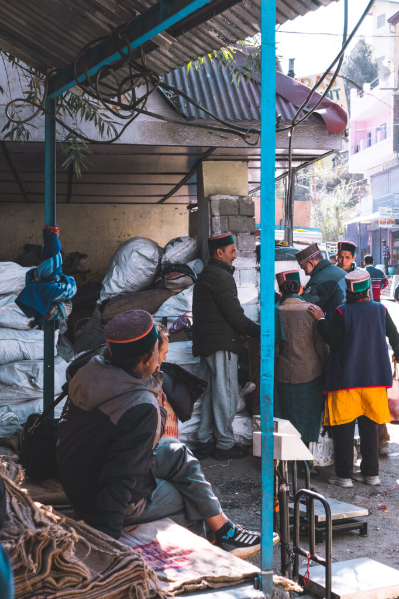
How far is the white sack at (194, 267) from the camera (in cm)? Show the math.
Endpoints: (189, 261), (200, 273)
Real size: about 18.1 cm
Apparent size = sqrt((200 - 189)^2 + (273 - 261)^2) = 16 px
Focal length: about 570 px
Depth = focal length * real size / apparent size = 570 * 18.1 / 16 = 644.8 cm
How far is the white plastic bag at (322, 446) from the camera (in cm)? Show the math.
Endpoints: (321, 425), (326, 466)
Real size: about 38.7 cm
Apparent size = sqrt((326 - 321)^2 + (466 - 425)^2) = 41 px
Depth = focal length * real size / apparent size = 570 * 38.7 / 41 = 538.0 cm
